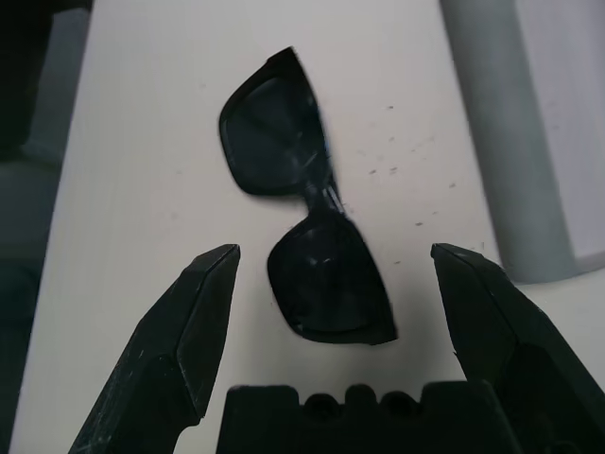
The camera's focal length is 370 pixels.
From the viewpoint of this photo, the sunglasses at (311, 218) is 17.2 cm away.
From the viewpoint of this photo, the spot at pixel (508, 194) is 17.9 cm away.
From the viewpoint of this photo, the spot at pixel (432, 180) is 19.2 cm away.
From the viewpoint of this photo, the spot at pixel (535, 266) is 17.1 cm away.
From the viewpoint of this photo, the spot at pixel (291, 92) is 17.7 cm away.
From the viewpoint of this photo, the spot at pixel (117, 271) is 18.3 cm away.
